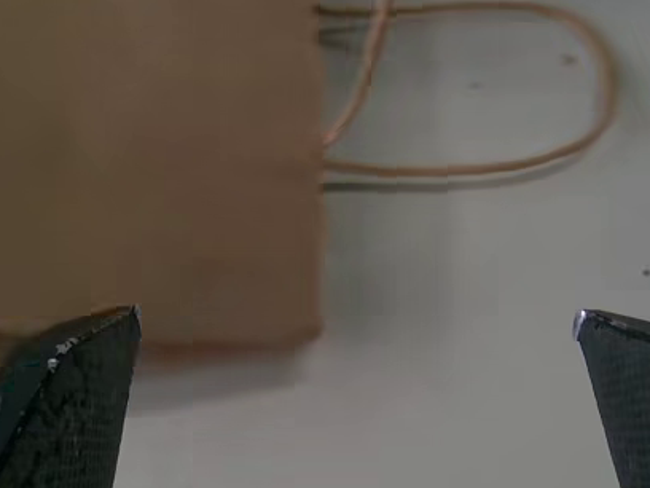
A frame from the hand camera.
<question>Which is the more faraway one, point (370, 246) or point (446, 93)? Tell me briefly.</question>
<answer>point (446, 93)</answer>
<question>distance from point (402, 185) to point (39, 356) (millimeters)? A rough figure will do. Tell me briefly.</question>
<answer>approx 137 millimeters</answer>
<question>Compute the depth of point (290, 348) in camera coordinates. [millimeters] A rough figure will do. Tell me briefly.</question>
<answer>164 millimeters.</answer>
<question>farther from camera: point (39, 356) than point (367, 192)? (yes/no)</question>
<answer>No</answer>
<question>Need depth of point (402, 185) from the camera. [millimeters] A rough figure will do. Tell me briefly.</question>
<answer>That's 192 millimeters.</answer>
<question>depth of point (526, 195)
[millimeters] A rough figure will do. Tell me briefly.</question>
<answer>It's roughly 186 millimeters from the lens.</answer>
